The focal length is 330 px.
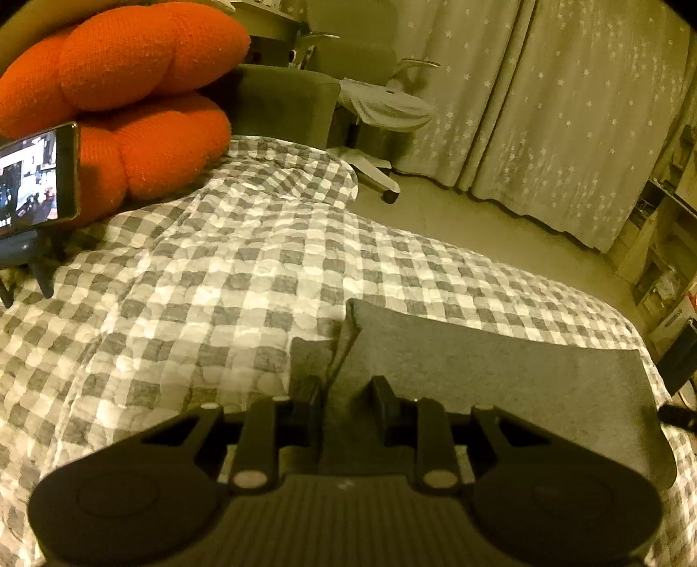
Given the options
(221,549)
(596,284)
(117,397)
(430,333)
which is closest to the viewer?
(221,549)

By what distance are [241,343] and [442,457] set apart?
14.8cm

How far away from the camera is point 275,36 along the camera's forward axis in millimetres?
1016

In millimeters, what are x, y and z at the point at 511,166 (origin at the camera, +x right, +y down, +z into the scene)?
(941, -791, 1544)

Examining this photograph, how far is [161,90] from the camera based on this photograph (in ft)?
0.855

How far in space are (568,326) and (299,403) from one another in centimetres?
31.5

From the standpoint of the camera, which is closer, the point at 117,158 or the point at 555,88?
the point at 117,158

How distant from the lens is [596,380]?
19.1cm

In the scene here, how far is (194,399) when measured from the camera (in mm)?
156

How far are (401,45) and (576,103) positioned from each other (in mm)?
1009

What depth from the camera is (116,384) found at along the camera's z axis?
14.9cm

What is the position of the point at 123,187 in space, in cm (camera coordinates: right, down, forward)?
(-22.1, -12.0, 25.7)

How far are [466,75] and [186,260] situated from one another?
5.724 ft

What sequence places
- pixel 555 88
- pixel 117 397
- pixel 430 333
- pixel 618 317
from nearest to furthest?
pixel 117 397 → pixel 430 333 → pixel 618 317 → pixel 555 88

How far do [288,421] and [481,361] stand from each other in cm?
14.2

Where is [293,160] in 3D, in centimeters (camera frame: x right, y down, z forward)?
(-8.1, -23.3, 47.9)

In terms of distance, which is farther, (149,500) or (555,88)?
(555,88)

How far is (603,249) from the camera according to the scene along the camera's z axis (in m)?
1.712

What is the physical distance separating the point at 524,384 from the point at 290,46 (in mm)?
1669

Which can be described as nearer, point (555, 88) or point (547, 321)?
point (547, 321)

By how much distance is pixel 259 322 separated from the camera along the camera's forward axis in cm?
20.4

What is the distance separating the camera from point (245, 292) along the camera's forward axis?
0.217 meters

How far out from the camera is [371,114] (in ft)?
3.347
